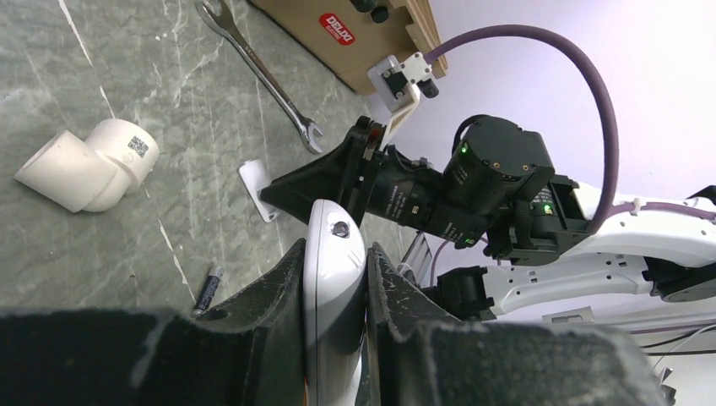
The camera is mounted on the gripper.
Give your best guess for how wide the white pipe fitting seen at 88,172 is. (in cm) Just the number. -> 5.9
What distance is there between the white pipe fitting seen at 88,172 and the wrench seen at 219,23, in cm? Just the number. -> 25.3
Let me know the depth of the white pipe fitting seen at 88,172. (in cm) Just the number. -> 19.0
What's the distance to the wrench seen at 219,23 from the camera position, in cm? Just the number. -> 37.6
